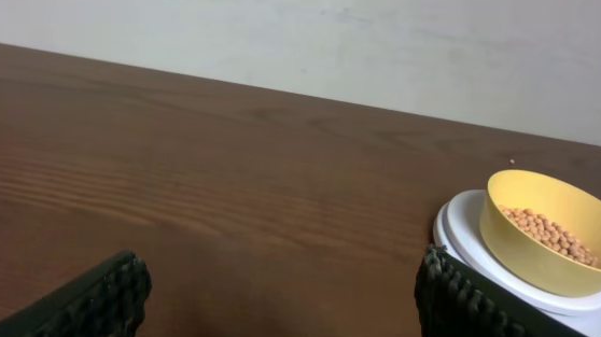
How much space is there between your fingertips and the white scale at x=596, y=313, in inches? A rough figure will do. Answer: 13 inches
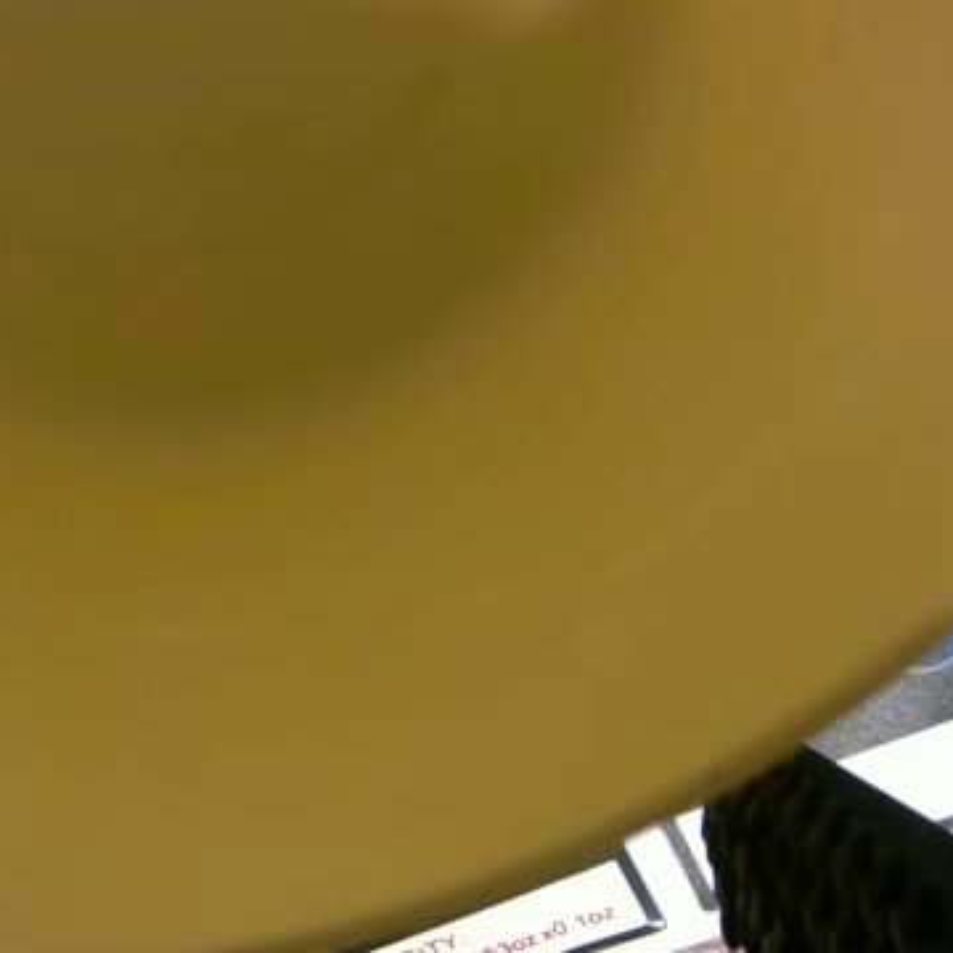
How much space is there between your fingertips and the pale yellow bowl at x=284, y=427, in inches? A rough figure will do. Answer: 2 inches
